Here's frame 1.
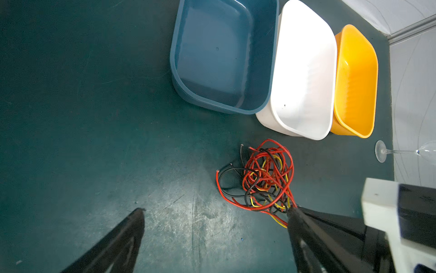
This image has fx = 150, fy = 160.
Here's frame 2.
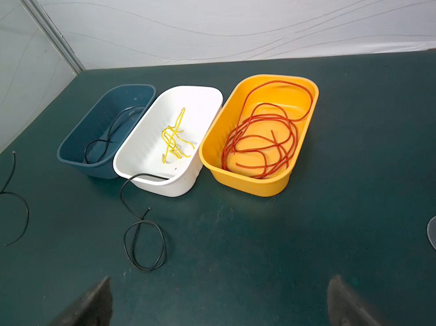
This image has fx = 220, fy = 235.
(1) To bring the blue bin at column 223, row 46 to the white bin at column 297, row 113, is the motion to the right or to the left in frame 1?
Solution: Right.
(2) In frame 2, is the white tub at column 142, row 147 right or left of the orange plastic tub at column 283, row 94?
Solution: Left.
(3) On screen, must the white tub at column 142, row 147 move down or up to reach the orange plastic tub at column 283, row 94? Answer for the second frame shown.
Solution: Up.
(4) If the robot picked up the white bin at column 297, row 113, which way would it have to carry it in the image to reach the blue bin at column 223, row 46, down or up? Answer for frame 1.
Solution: Up.
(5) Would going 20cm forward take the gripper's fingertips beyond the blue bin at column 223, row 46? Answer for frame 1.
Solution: No.
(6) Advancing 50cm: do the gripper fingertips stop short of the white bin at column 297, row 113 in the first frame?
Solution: No.
